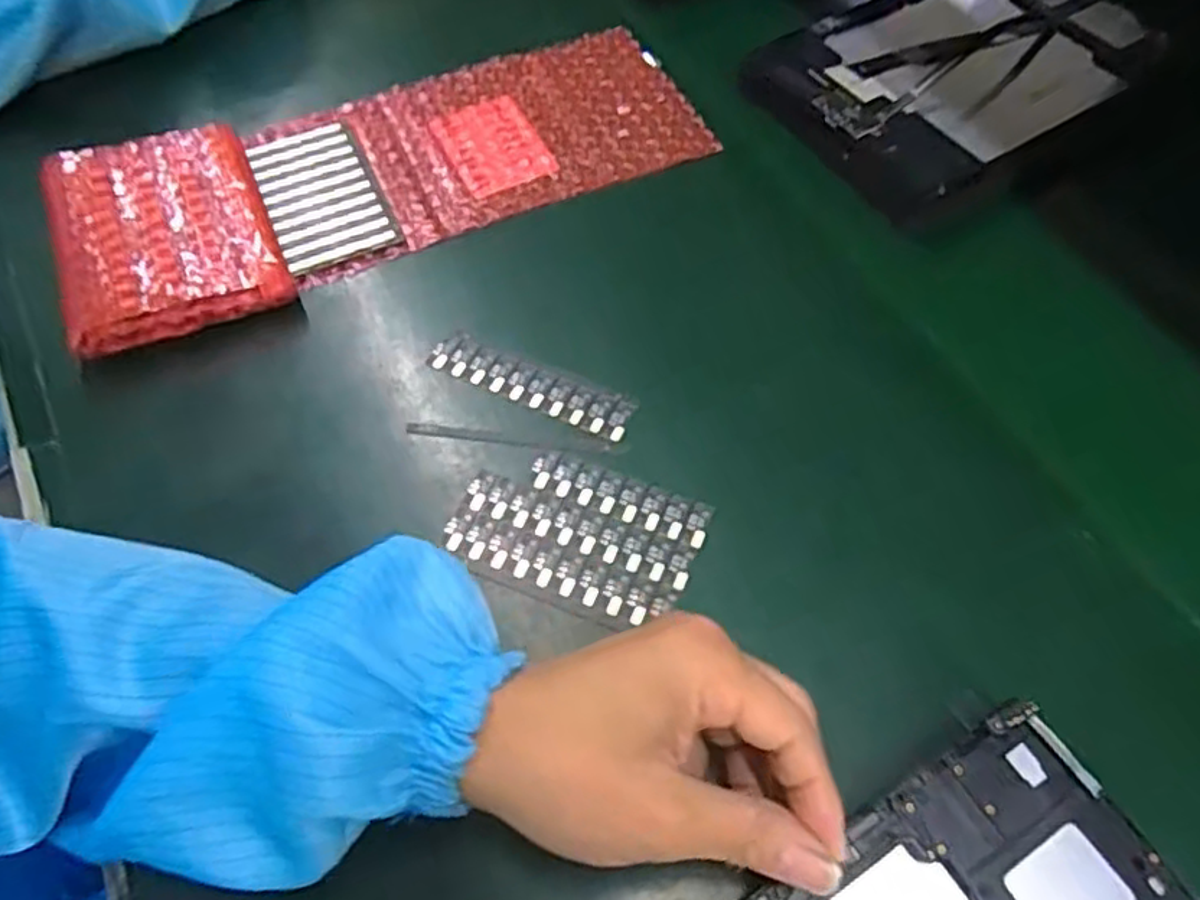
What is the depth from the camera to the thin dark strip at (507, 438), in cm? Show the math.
Edge pixels: (404, 427), (608, 450)
True size across the line of sight ≈ 9.1 cm
Size in pixels = √((608 - 404)² + (450 - 427)²) = 205 px
Focal length ≈ 860 px
Depth = focal length × true size / size in pixels = 860 × 9.1 / 205 = 38.2 cm
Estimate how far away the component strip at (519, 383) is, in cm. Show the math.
Edge pixels: (432, 348), (629, 422)
True size across the line of sight ≈ 9.7 cm
Size in pixels = √((629 - 432)² + (422 - 348)²) = 210 px
Depth = focal length × true size / size in pixels = 860 × 9.7 / 210 = 39.7 cm
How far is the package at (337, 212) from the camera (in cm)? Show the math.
Edge pixels: (53, 267), (690, 104)
True size across the line of sight ≈ 34.9 cm
Size in pixels = √((690 - 53)² + (267 - 104)²) = 658 px
Depth = focal length × true size / size in pixels = 860 × 34.9 / 658 = 45.6 cm
